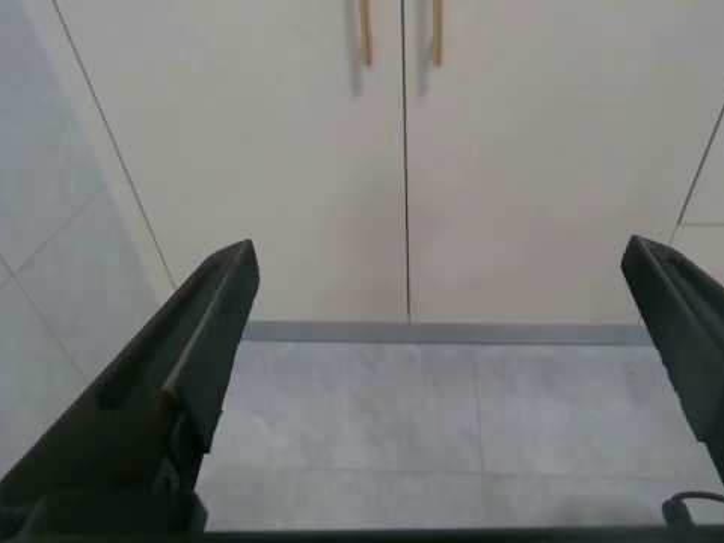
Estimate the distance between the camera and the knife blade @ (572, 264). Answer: not in this picture
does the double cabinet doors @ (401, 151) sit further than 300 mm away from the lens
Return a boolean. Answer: true
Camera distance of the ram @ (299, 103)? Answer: can't see any ram
